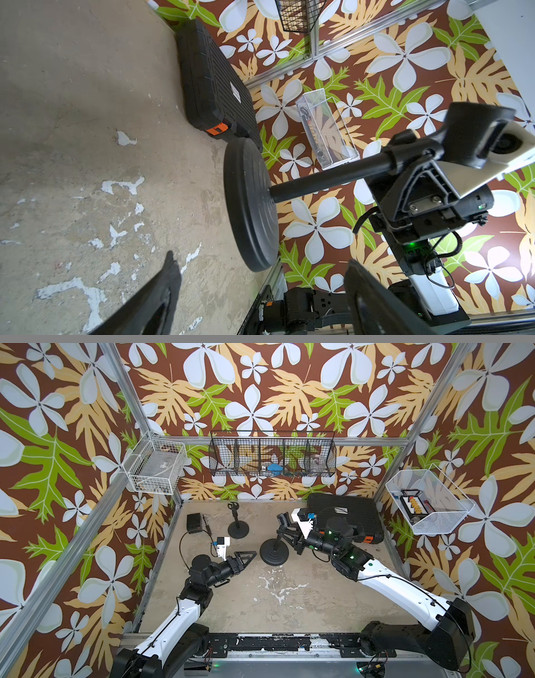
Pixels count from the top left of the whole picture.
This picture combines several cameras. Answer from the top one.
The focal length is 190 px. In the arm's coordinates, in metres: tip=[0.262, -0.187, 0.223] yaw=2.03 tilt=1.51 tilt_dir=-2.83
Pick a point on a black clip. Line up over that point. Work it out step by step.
Black clip: at (469, 130)
Spot straight below the gripper: (12, 330)
Gap right in the picture ≈ 0.040 m
Gap up in the picture ≈ 0.092 m
Picture right, in the arm's axes = (cos(yaw), sin(yaw)) = (cos(2.03), sin(2.03)) = (-0.443, 0.896)
Picture up, in the arm's axes = (-sin(yaw), cos(yaw)) = (-0.896, -0.443)
Move = gap right * picture right + gap up * picture up = 0.040 * (-0.443, 0.896) + 0.092 * (-0.896, -0.443) = (-0.100, -0.005) m
Goal = tip + move = (0.262, -0.187) + (-0.100, -0.005) = (0.162, -0.192) m
Length of the move = sqrt((-0.100)^2 + (-0.005)^2) = 0.100 m
Lined up to begin with (within 0.02 m)? 0.100 >= 0.02, so no
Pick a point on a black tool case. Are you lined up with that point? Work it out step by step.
Black tool case: at (213, 84)
Spot straight below the gripper: (12, 330)
Gap right in the picture ≈ -0.032 m, after correcting for the viewing angle (in raw pixels, the point is right of the landing spot)
Gap up in the picture ≈ 0.425 m
Picture right, in the arm's axes = (cos(yaw), sin(yaw)) = (cos(2.03), sin(2.03)) = (-0.443, 0.896)
Picture up, in the arm's axes = (-sin(yaw), cos(yaw)) = (-0.896, -0.443)
Move = gap right * picture right + gap up * picture up = -0.032 * (-0.443, 0.896) + 0.425 * (-0.896, -0.443) = (-0.367, -0.217) m
Goal = tip + move = (0.262, -0.187) + (-0.367, -0.217) = (-0.105, -0.404) m
Length of the move = sqrt((-0.367)^2 + (-0.217)^2) = 0.426 m
Lined up (within 0.02 m)? 0.426 >= 0.02, so no
